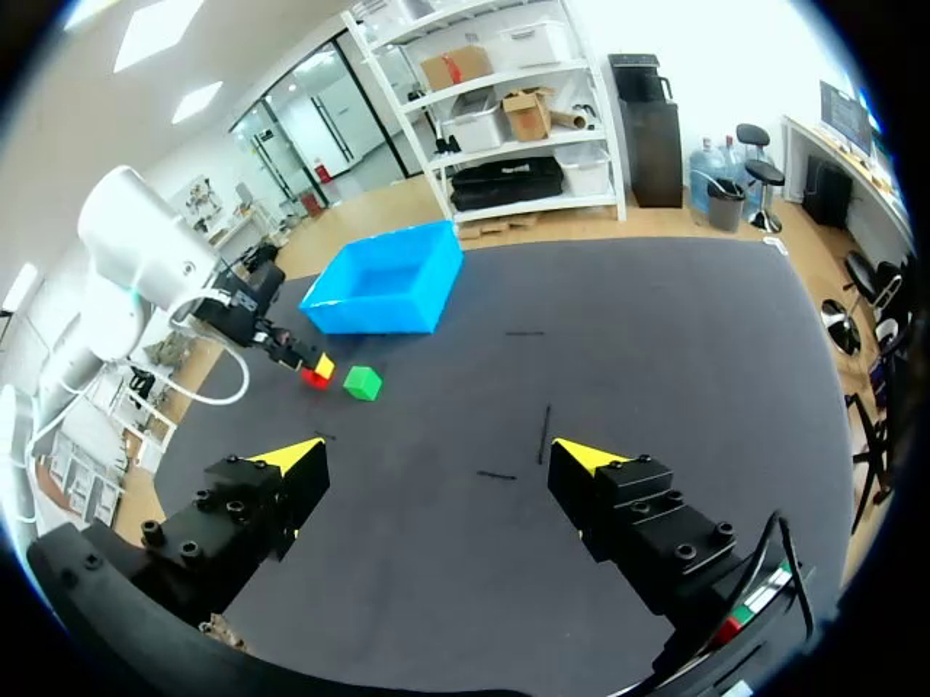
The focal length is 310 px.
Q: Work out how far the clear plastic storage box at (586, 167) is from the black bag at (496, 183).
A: 0.567 meters
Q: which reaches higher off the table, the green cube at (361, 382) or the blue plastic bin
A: the blue plastic bin
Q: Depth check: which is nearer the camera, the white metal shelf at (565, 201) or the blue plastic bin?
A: the blue plastic bin
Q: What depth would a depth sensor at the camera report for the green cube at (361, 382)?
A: 0.354 meters
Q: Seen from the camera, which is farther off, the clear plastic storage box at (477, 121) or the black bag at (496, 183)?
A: the black bag
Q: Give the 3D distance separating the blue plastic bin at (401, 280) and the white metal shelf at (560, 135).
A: 1.368 meters
